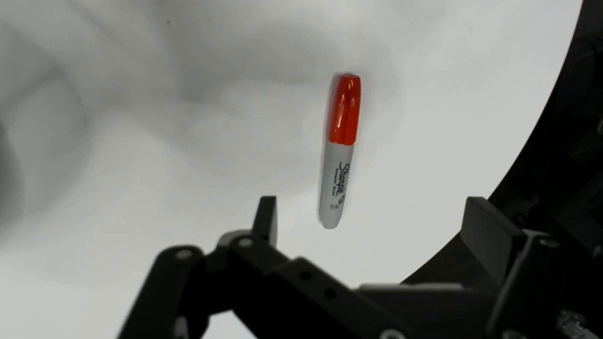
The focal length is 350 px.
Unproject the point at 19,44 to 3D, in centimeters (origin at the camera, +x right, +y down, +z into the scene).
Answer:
(-16.1, -7.2, 19.6)

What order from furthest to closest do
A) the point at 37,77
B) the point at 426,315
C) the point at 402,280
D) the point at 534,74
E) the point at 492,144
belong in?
the point at 402,280, the point at 492,144, the point at 534,74, the point at 37,77, the point at 426,315

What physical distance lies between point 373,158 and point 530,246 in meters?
0.191

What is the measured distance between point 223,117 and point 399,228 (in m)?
0.211

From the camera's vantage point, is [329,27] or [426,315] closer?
[426,315]

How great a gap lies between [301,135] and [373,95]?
64mm

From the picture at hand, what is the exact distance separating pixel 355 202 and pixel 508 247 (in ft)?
0.641

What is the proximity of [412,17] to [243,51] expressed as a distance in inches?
4.85

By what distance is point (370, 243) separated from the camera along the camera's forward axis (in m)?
0.352

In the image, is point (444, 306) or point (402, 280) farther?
point (402, 280)

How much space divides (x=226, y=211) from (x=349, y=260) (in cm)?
14.4

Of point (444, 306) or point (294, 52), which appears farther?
point (294, 52)

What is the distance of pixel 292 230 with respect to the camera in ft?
1.038

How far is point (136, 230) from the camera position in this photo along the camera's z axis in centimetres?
27.3

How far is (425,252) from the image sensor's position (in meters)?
0.384

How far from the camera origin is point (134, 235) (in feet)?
0.902

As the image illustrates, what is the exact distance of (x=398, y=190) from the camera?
32.6 cm

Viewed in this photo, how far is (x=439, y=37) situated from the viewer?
26.0cm

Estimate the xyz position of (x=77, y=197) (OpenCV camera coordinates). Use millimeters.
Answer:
(-163, 19, 248)

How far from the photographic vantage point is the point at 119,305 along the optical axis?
0.306 m

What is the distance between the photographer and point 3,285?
0.874 feet

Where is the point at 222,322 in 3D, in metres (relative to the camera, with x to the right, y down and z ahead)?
(-0.083, 0.155, 0.353)

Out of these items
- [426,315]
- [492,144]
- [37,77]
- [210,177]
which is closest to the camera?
[426,315]
